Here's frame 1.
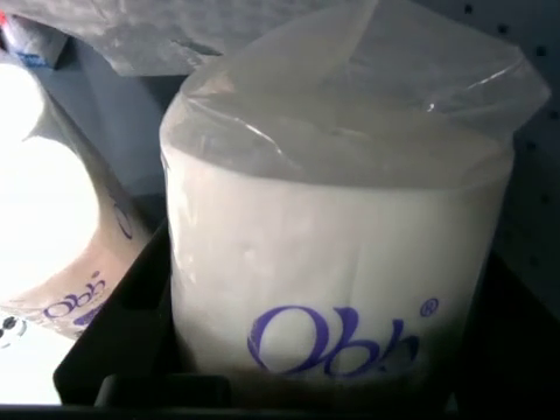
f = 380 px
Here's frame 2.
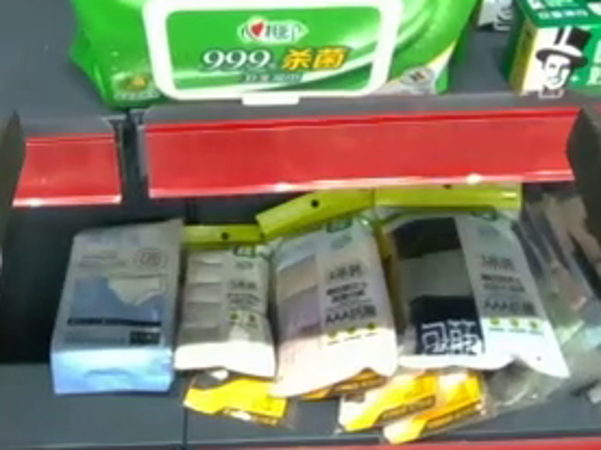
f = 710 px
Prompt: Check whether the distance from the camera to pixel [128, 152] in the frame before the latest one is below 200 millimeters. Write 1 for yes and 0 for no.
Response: 0

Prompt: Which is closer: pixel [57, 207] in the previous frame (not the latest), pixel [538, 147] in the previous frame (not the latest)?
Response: pixel [57, 207] in the previous frame (not the latest)

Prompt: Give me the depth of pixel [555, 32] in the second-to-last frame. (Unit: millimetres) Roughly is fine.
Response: 206

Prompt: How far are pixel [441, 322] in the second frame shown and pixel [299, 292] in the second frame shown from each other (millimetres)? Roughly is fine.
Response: 146

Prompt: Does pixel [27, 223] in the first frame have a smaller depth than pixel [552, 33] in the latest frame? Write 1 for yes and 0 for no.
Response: 1

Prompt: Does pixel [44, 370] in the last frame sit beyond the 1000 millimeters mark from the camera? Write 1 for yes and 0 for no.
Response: 0

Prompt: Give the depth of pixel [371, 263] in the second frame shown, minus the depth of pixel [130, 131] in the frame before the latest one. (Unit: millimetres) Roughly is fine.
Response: 315

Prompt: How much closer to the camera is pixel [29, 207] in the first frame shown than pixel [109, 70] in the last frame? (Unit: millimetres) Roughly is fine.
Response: 166

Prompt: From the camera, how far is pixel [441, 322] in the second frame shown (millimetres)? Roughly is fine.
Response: 690

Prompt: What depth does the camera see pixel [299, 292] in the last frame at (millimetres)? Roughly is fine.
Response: 751

